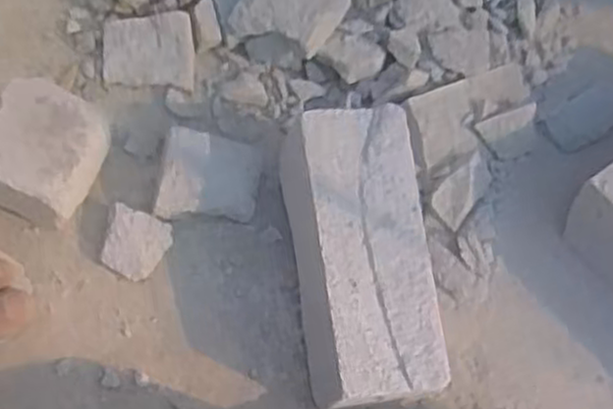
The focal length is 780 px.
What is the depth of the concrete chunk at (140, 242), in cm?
58.2
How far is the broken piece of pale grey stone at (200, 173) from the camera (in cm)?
58.5
